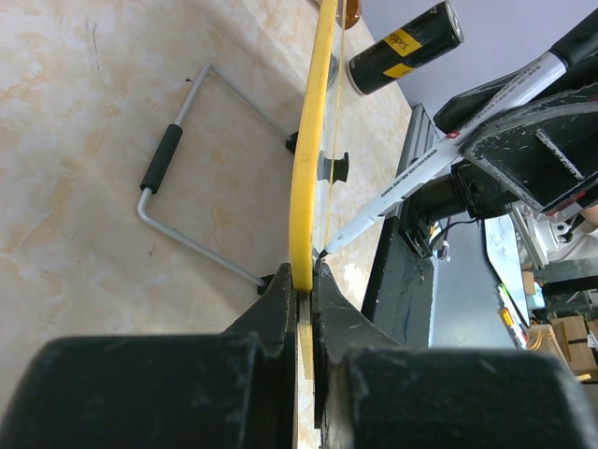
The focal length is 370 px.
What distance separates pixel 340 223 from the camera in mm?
387

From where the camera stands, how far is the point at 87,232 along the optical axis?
0.186 m

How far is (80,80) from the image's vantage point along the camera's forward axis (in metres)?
0.206

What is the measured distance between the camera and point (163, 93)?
25.0 centimetres

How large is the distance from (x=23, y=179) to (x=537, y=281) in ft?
16.462

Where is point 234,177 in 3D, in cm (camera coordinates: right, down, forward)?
(-5.3, -3.7, 28.2)

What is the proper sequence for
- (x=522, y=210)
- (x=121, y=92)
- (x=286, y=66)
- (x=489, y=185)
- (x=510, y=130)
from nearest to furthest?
(x=510, y=130) < (x=121, y=92) < (x=286, y=66) < (x=489, y=185) < (x=522, y=210)

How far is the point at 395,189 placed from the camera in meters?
0.166

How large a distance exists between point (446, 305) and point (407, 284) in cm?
13.0

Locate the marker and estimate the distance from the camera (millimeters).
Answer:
[439, 154], 154 millimeters

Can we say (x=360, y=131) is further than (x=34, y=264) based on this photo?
Yes

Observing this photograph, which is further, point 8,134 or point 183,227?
point 183,227

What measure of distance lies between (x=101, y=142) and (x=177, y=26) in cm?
13.0

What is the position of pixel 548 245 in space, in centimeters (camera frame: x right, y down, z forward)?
(95.3, 7.9, 140.9)

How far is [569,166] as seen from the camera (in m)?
0.164

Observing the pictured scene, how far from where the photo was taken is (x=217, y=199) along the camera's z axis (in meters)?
0.262

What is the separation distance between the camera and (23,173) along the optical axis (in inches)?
6.73

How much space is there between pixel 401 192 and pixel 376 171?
1.126 feet
